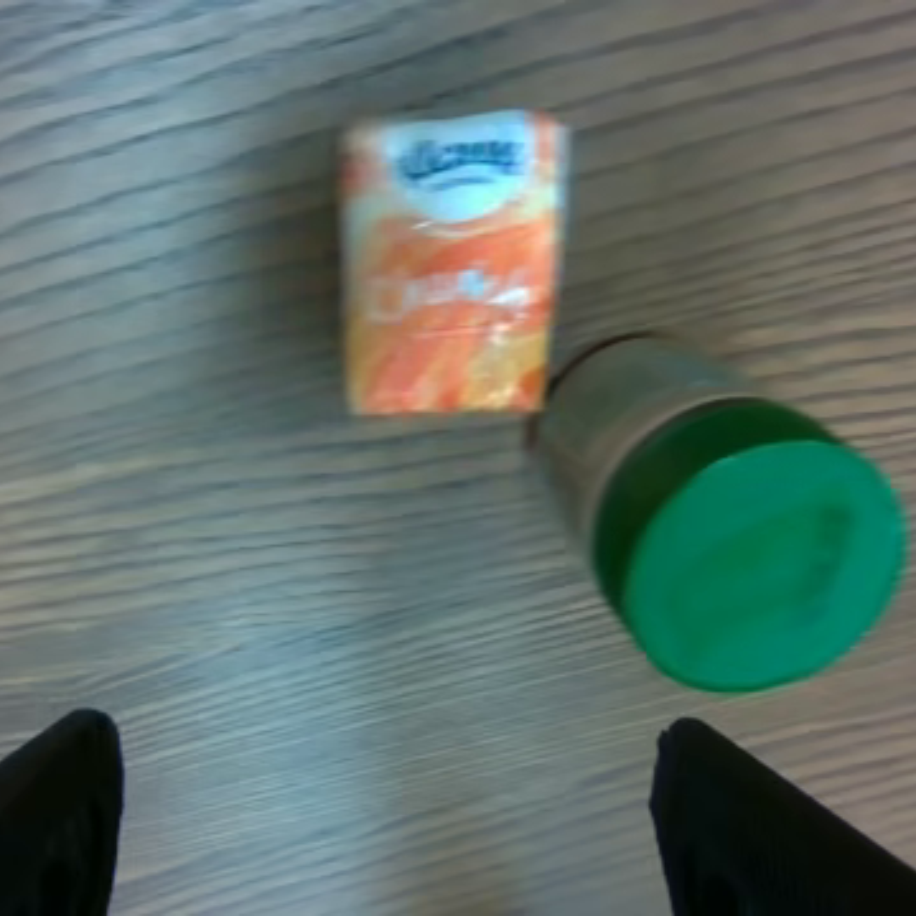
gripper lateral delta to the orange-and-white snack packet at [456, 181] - right: 1.4cm
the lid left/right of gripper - right
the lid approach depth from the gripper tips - 8.3cm
